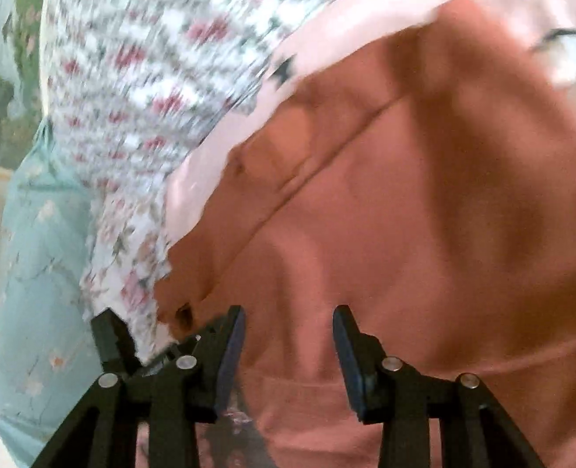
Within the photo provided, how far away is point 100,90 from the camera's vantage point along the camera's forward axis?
0.985 ft

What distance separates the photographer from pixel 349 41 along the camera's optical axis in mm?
197

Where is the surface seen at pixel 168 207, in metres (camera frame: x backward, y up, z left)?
(-0.509, 0.055, 0.241)

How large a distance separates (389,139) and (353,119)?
38mm

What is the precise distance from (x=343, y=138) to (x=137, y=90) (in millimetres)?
328

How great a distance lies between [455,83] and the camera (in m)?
0.114

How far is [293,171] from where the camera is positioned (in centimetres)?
22.6

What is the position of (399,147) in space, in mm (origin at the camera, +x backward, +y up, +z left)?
(-152, 54, -69)

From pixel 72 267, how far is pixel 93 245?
86 millimetres

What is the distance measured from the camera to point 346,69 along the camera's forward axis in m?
0.182

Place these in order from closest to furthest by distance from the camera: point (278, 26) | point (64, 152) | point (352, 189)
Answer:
point (352, 189)
point (278, 26)
point (64, 152)

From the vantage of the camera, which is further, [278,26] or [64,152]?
[64,152]

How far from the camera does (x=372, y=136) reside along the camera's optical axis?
168 millimetres

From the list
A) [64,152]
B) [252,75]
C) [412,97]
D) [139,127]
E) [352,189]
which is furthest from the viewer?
[64,152]

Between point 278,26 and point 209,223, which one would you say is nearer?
point 278,26

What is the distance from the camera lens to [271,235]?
230 mm

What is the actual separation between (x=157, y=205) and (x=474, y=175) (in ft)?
1.895

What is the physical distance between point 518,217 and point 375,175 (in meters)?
0.093

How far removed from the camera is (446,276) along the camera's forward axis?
12.1 centimetres

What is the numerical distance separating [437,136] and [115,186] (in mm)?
699

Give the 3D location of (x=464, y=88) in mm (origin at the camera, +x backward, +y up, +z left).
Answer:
(-110, 81, -97)

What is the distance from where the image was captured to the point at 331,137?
0.650 feet

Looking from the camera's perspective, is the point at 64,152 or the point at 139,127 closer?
the point at 139,127
